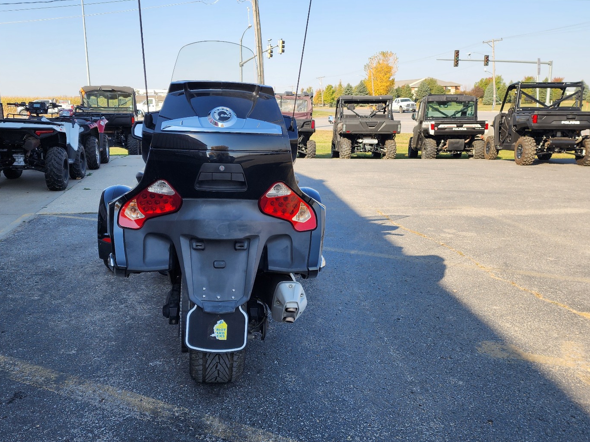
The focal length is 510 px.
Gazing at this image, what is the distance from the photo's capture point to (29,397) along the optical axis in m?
2.71

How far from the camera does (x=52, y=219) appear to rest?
271 inches

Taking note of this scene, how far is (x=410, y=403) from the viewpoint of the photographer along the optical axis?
292cm

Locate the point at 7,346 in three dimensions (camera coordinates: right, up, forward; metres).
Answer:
(-1.95, -0.85, 3.27)

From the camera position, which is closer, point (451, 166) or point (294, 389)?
point (294, 389)

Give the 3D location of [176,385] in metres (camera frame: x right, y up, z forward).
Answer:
(-0.71, -0.97, 2.95)

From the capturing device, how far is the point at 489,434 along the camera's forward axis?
2.69 m

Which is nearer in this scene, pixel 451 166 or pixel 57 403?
pixel 57 403

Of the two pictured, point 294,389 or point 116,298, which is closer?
point 294,389

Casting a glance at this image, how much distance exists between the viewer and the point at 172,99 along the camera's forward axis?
3456 mm

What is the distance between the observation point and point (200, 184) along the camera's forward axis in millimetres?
2879

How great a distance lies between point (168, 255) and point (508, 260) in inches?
165

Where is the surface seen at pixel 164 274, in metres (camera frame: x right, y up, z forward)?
(-1.22, -0.50, 4.63)

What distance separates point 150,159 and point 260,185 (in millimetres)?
652

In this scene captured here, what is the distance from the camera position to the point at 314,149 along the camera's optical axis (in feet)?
59.4

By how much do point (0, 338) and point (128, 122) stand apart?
1360 centimetres

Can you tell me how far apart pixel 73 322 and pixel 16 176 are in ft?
25.6

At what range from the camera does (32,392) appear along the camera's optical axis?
9.06ft

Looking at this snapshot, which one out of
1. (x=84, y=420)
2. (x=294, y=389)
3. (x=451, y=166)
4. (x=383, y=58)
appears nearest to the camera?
(x=84, y=420)

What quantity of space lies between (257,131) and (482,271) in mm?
3444

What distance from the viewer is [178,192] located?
2908mm

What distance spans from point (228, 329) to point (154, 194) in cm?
90

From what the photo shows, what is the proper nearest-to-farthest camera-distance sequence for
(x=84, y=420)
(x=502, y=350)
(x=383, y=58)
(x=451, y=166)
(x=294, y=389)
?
(x=84, y=420)
(x=294, y=389)
(x=502, y=350)
(x=451, y=166)
(x=383, y=58)
